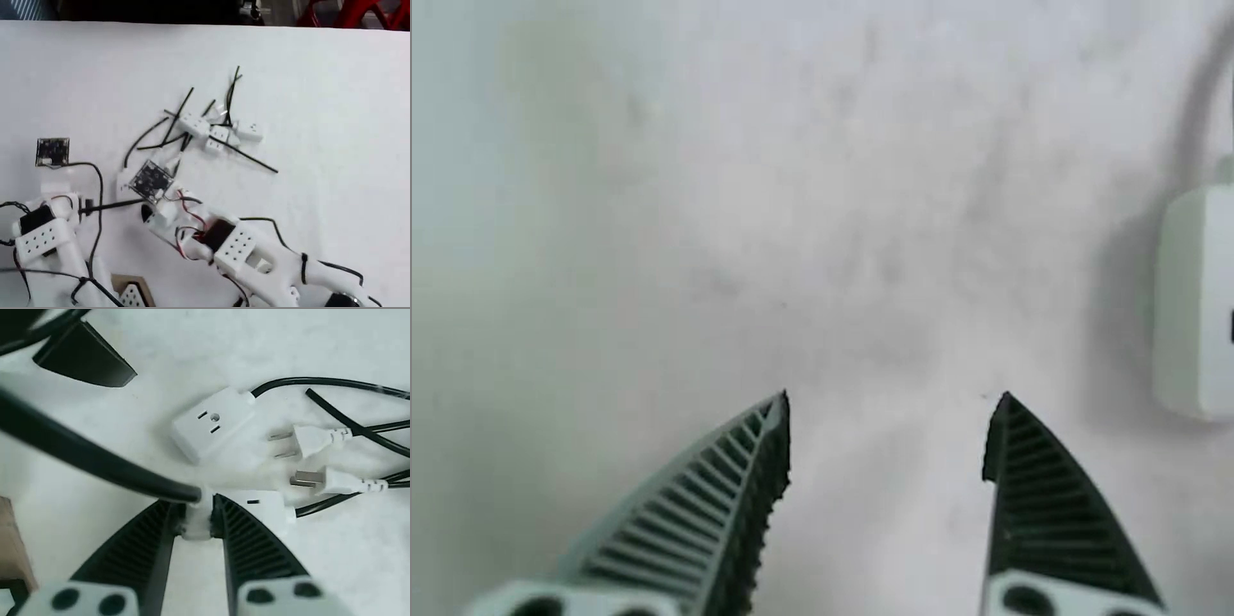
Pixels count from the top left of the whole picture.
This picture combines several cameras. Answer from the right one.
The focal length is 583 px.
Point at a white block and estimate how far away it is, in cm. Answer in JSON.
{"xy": [1197, 302], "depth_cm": 12.1}
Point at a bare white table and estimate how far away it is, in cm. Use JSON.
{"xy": [797, 194], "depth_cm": 13.5}
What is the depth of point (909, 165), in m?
0.13
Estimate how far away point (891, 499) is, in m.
0.14
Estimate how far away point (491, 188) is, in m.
0.15
